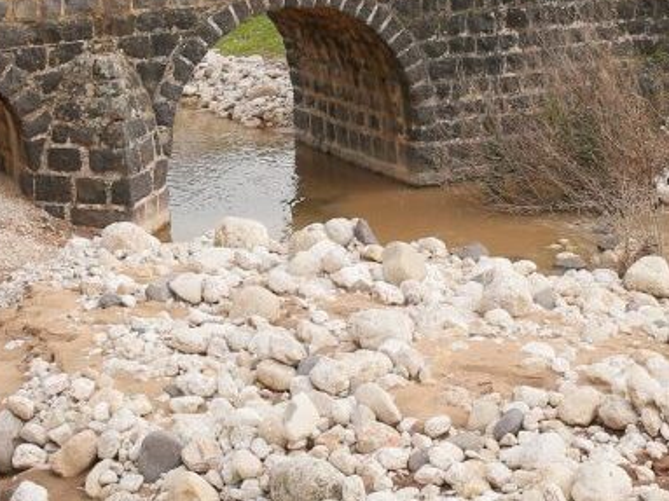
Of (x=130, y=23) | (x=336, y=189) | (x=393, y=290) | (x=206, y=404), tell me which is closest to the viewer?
(x=206, y=404)

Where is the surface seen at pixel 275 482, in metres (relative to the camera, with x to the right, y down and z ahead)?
(-0.27, 1.04, 6.32)

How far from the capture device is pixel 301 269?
899cm

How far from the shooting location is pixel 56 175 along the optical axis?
12209 millimetres

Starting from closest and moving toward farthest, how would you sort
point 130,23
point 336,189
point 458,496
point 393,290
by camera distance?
point 458,496 → point 393,290 → point 130,23 → point 336,189

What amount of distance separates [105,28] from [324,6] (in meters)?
2.22

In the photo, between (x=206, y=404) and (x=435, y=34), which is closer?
(x=206, y=404)

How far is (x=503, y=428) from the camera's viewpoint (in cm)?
659

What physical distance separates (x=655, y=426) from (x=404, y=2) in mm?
7756

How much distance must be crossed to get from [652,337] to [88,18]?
19.5 feet

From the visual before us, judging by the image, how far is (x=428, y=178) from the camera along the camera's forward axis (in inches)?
562

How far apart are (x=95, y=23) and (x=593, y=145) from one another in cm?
475

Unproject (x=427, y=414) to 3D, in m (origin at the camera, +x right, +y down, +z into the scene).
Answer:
(0.46, 0.81, 6.89)

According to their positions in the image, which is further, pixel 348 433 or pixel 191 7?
pixel 191 7

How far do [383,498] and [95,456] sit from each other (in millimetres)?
1603

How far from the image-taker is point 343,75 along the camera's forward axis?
15.4 metres

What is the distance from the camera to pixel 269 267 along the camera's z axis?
915cm

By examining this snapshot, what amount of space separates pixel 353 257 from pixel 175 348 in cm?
195

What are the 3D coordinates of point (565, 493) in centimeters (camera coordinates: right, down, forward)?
(99, 104, 601)

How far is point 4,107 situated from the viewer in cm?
1217

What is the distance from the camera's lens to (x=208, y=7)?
490 inches

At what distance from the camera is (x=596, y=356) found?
7667 mm

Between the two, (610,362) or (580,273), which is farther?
(580,273)
